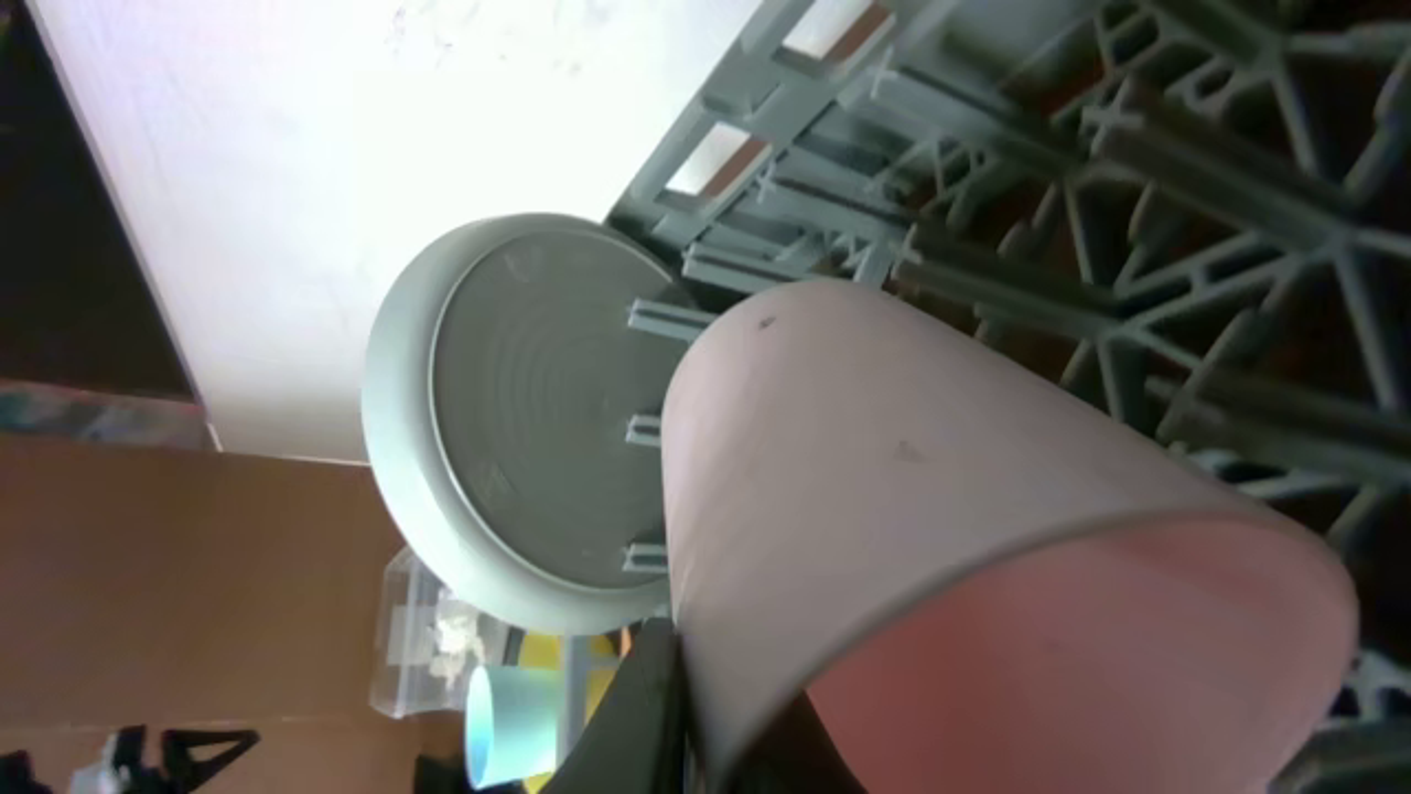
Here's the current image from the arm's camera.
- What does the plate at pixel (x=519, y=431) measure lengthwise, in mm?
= 163
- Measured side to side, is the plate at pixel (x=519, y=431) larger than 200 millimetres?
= nope
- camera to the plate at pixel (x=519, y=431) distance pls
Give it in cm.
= 26.8
